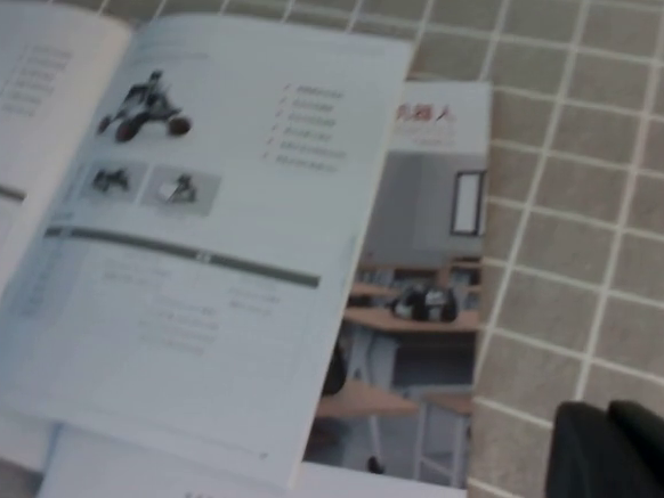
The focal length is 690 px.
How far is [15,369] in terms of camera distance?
376 mm

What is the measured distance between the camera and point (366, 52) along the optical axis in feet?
1.52

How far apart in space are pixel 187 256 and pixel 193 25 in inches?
7.04

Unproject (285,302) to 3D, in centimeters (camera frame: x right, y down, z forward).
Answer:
(-2.5, 2.9, 37.8)

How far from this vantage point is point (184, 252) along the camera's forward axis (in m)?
0.39

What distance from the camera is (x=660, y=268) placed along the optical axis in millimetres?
376

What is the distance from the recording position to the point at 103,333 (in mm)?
375

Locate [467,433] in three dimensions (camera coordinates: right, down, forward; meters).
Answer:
(0.068, 0.093, 0.346)

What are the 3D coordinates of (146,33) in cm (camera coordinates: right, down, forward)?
(-12.6, -14.7, 47.8)

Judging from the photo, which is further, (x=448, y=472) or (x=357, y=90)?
(x=357, y=90)

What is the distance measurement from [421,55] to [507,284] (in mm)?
178

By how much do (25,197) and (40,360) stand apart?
110 mm

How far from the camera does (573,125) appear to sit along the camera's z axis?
42.8cm

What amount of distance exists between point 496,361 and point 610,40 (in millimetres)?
233

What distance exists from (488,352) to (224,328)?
142 mm

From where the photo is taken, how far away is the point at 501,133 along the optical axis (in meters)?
0.43

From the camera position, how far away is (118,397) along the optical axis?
0.36 meters

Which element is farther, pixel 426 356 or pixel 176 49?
pixel 176 49

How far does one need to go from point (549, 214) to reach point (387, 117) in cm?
11.6

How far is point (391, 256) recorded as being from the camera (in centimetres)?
39.3

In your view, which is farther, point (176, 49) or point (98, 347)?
point (176, 49)
